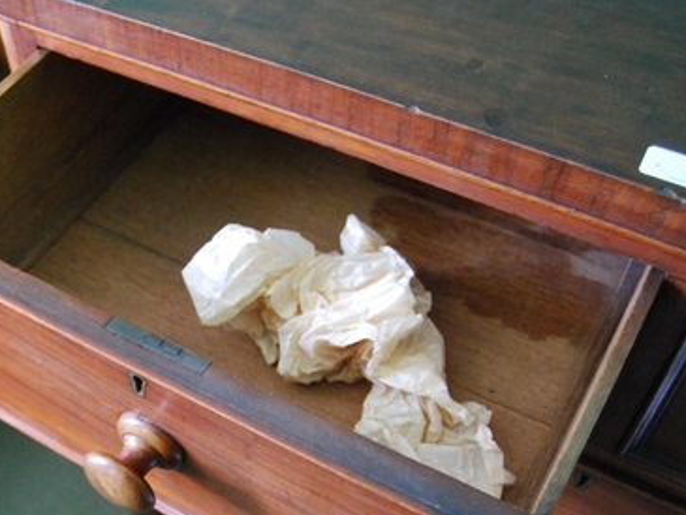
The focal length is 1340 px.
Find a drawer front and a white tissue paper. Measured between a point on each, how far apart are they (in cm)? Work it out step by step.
Drawer front: pixel (213, 444), depth ~ 84.1 cm
White tissue paper: pixel (348, 337), depth ~ 90.8 cm
Gap in the image plane ~ 10.9 cm
Depth gap = 90.8 - 84.1 = 6.7 cm
Distance = sqrt(gap in the image plane**2 + depth gap**2) = sqrt(10.9**2 + 6.7**2) = 12.8 cm
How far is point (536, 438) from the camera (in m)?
0.91
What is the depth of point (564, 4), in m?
0.89
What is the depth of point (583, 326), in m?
0.97
